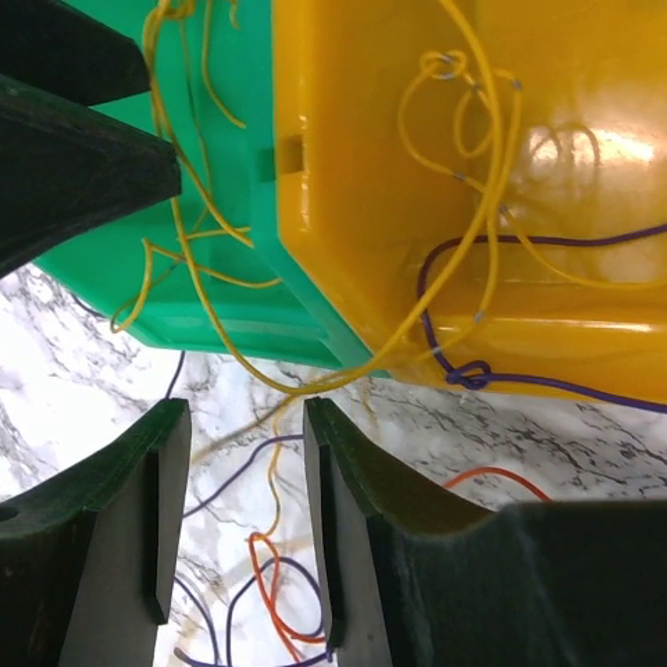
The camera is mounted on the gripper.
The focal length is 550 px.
(1) Still short of the yellow bin @ column 613, row 156 after the jaws advance 0.02 meters straight ahead? (yes/no)
Solution: Yes.
(2) Give the lateral move that would center the gripper on the yellow bin @ column 613, row 156. Measure in m.
Solution: 0.092 meters right.
